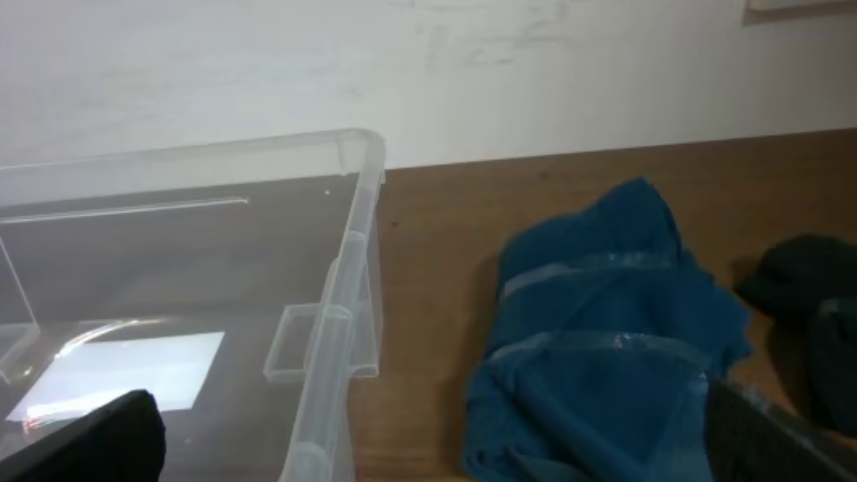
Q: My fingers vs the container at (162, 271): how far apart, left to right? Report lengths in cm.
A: left: 18.7
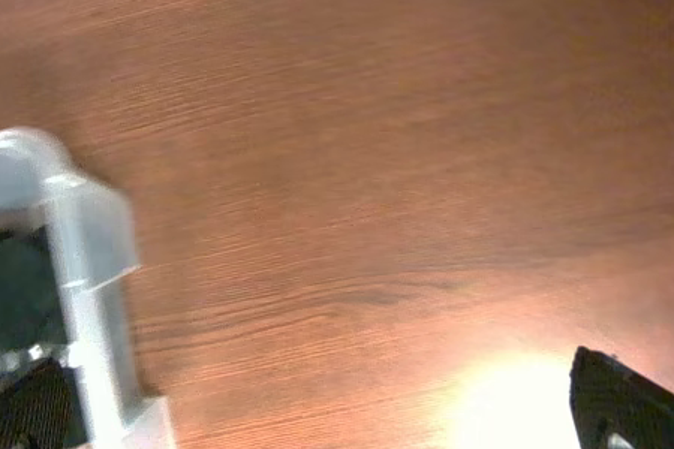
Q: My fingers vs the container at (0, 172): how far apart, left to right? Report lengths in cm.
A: left: 18.6
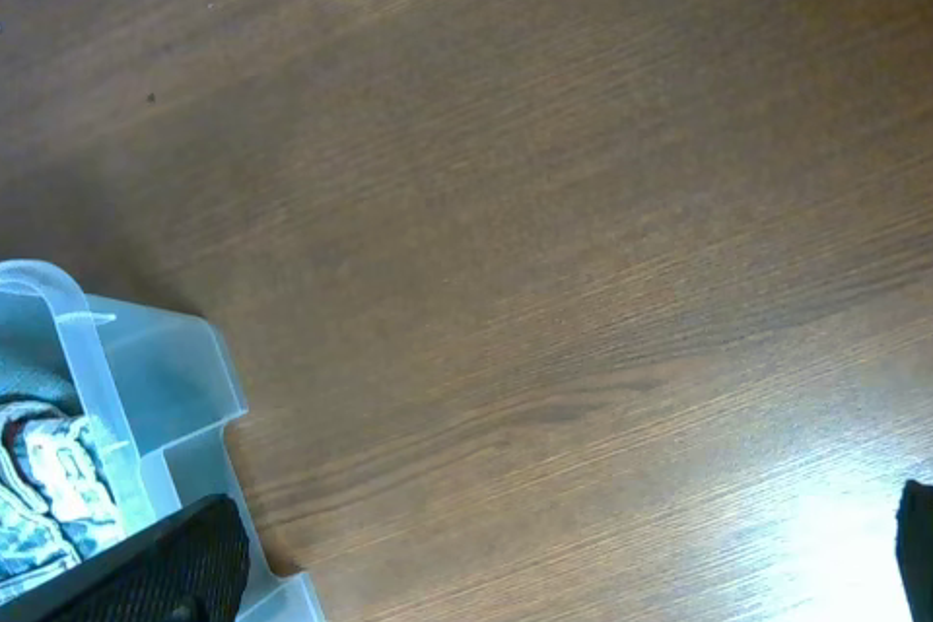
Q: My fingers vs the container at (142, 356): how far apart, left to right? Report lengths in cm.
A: left: 18.8
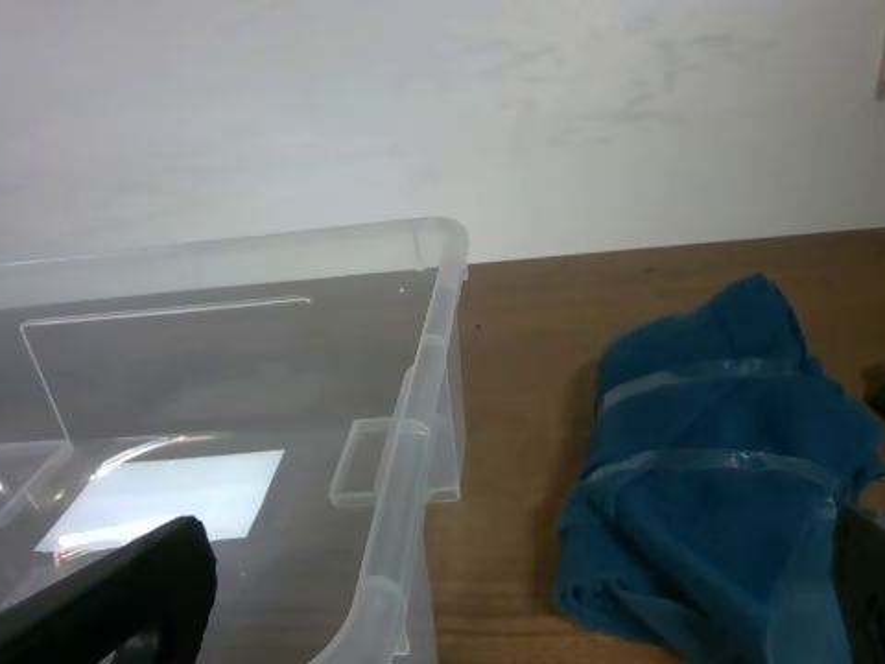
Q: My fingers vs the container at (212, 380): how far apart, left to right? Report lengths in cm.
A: left: 18.7
